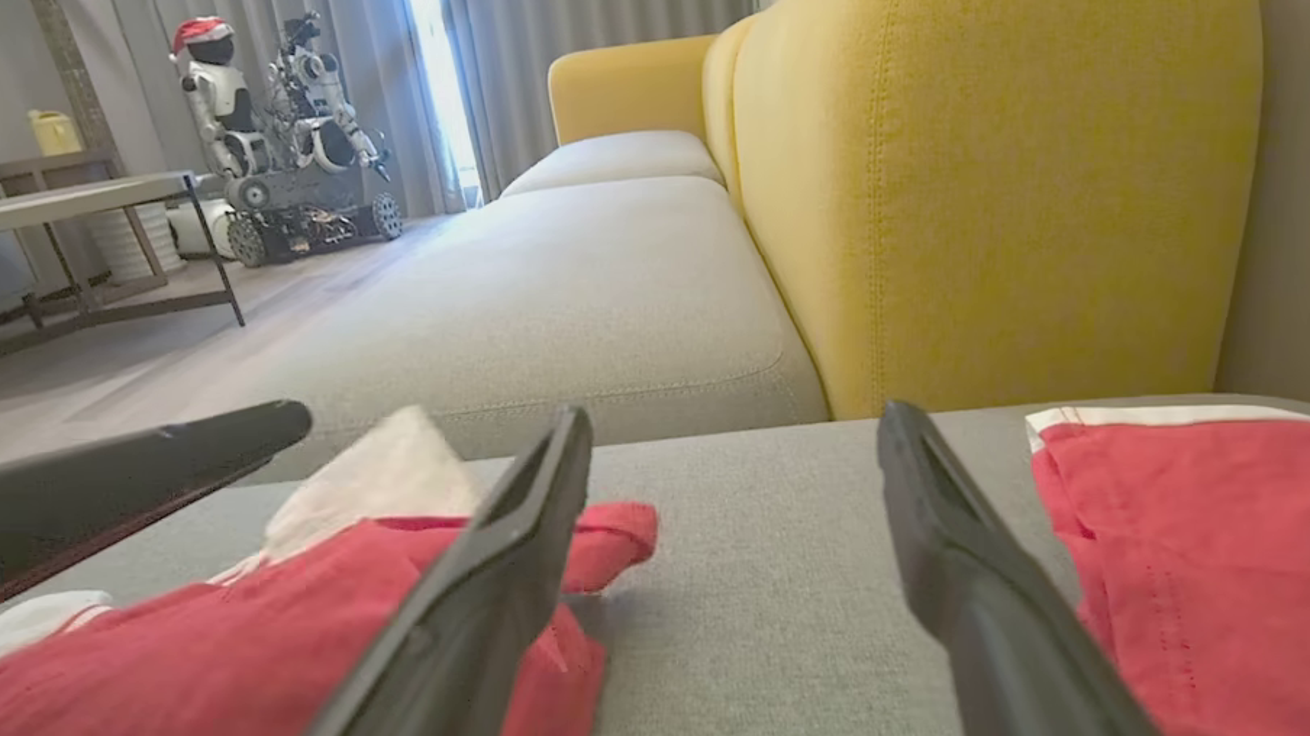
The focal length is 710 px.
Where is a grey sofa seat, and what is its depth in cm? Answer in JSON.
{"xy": [584, 296], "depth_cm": 74.3}
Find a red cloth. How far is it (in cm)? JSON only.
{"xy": [121, 730], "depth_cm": 18.3}
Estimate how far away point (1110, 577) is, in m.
0.209
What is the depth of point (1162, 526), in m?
0.221
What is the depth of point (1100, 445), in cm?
25.4
